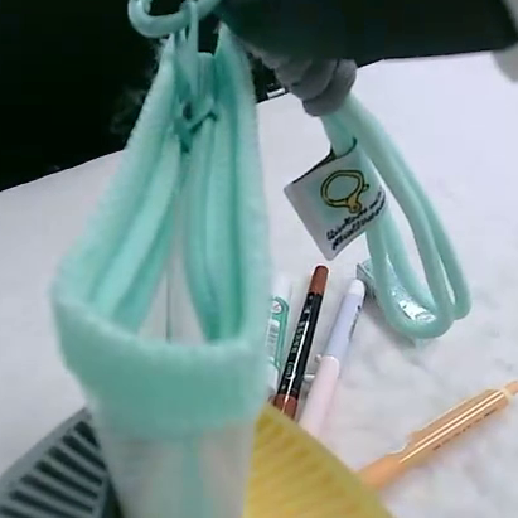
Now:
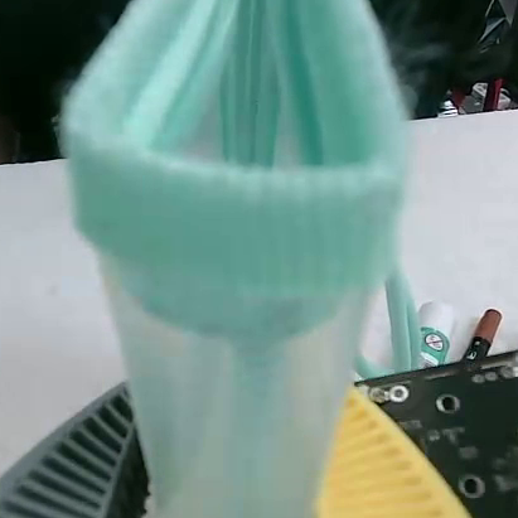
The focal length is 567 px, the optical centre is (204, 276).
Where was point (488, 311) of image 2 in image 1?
[317, 268]
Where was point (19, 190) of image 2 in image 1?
out of view
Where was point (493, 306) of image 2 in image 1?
[321, 262]
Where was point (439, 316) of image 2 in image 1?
[277, 285]
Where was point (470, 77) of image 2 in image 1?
hidden
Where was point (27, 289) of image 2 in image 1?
out of view
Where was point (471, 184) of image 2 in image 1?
[289, 160]
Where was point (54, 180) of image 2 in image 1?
out of view
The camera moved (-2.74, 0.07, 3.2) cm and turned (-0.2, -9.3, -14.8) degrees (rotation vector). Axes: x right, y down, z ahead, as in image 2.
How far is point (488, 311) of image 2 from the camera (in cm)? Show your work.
Match in image 1: (317, 268)
Lens distortion: small
Without the rotation = (317, 268) rotated by (0.2, 9.3, 14.8) degrees = (414, 308)
Parallax in x = 414 - 488 = -74 px
Pixels from centre = 414 - 204 = 210 px
Depth = (focal length * move right - pixels from centre * move ahead) / parallax = (567 * (-2.74) - 210 * 3.2) / (-74) = (-1553.58 - 672) / (-74) = -2225.58 / (-74) = 30.1 cm
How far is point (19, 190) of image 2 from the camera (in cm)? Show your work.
Match in image 1: out of view, so can't triangulate
Depth ≈ 43.8 cm
